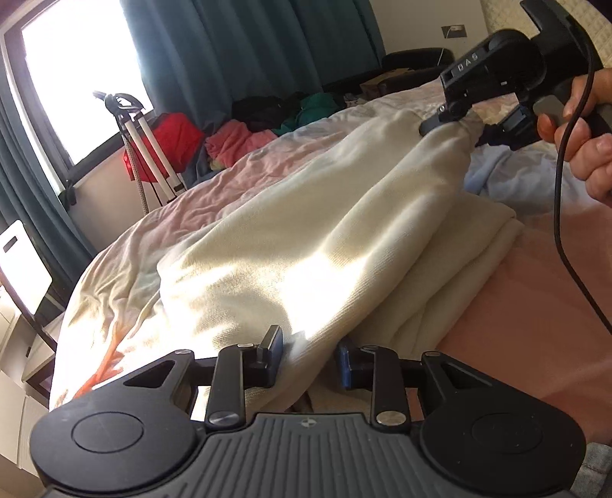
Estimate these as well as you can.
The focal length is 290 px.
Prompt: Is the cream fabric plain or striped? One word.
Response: Plain

Prompt: Estimate the distance that separates the surface at (179, 141) and the teal curtains near (237, 50).
Response: ~69.7 centimetres.

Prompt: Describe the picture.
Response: A cream garment lies on a bed between the black jaws of a gripper while a hand holds a second black gripper at the right, with clothes piled behind.

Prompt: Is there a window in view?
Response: Yes, there is a bright window at the upper left.

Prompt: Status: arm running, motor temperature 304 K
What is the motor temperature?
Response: 304 K

Prompt: Of the surface at (179, 141) and the surface at (397, 385), which lies nearer to the camera?
Response: The surface at (397, 385).

